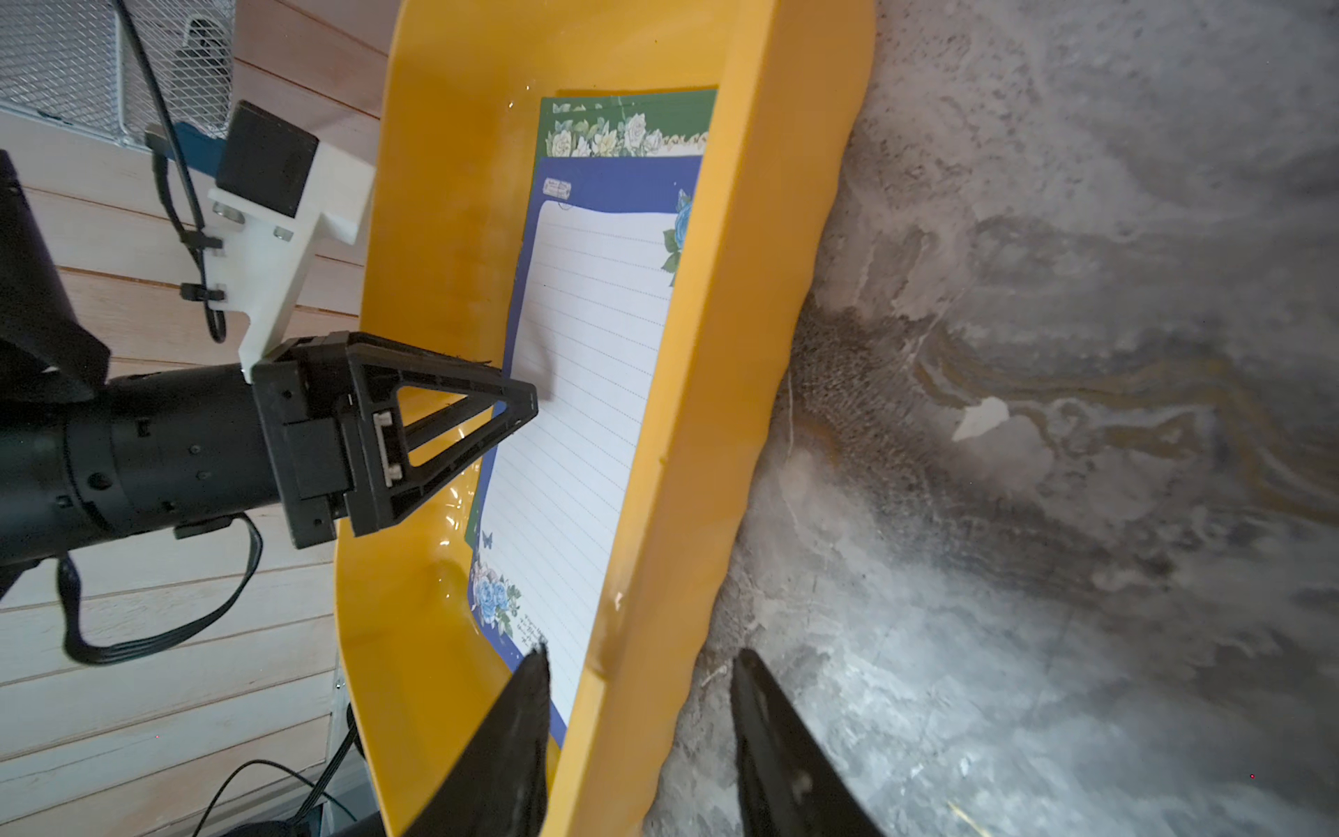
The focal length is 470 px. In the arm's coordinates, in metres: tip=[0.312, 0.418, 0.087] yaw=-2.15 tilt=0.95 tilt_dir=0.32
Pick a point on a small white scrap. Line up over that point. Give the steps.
Small white scrap: pixel (983, 416)
Spot straight below the gripper: (812, 605)
Error right in the picture ≈ 0.045 m
Error up in the picture ≈ 0.051 m
Picture right, in the arm's axes = (cos(yaw), sin(yaw)) = (cos(-2.15), sin(-2.15)) = (-0.547, -0.837)
Picture up, in the arm's axes = (-sin(yaw), cos(yaw)) = (0.837, -0.547)
Move = error right × picture right + error up × picture up = 0.045 × (-0.547, -0.837) + 0.051 × (0.837, -0.547) = (0.018, -0.066) m
Target = tip + move = (0.312, 0.418) + (0.018, -0.066) = (0.330, 0.352) m
Distance to move = √(0.018² + (-0.066)²) = 0.068 m
Already lined up (within 0.02 m)? 0.068 ≥ 0.02, so no
